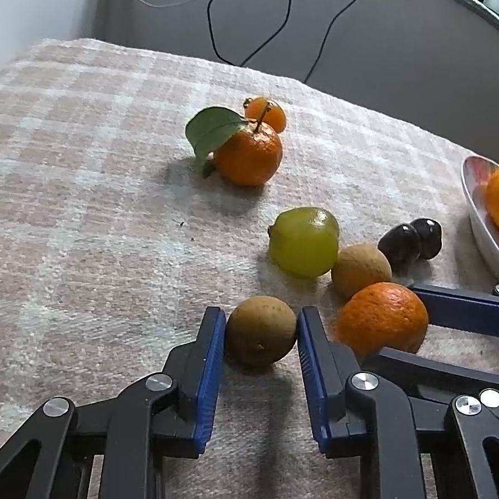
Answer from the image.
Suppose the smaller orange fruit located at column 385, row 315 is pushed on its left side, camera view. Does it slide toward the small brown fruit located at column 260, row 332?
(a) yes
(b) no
(b) no
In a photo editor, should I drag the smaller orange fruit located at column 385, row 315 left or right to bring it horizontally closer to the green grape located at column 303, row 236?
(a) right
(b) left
(b) left
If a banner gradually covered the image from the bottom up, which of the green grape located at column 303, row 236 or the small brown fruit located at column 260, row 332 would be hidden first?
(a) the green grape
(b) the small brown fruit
(b) the small brown fruit
